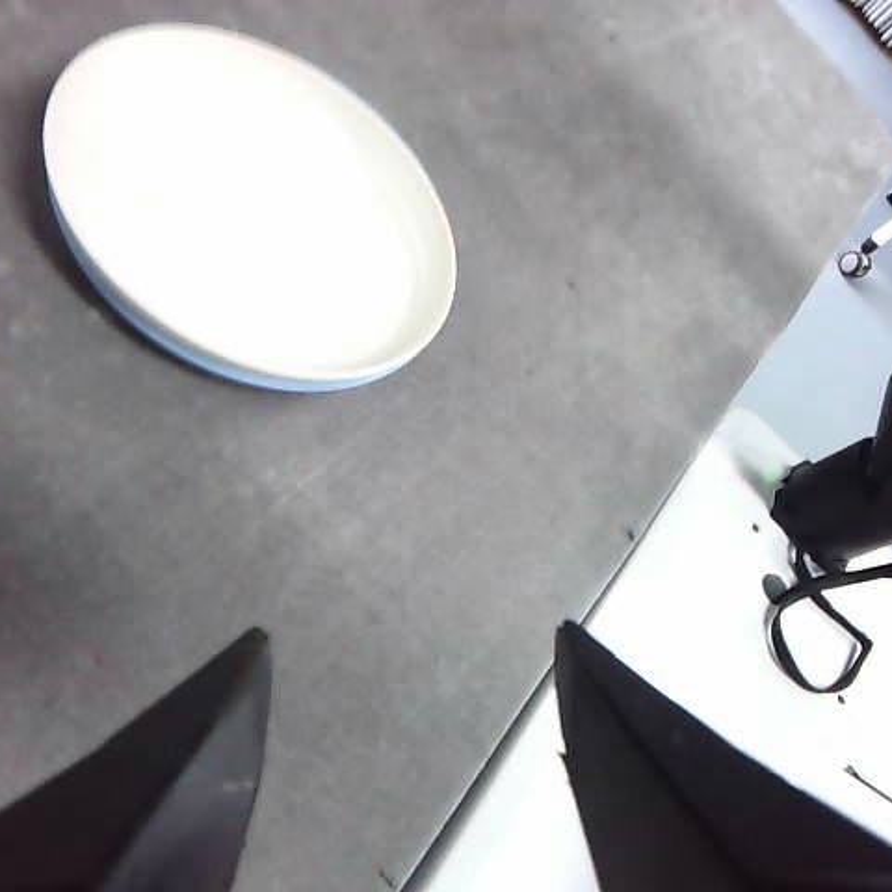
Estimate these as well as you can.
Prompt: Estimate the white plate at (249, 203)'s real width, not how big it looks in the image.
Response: Around 20.5cm, I'd say.

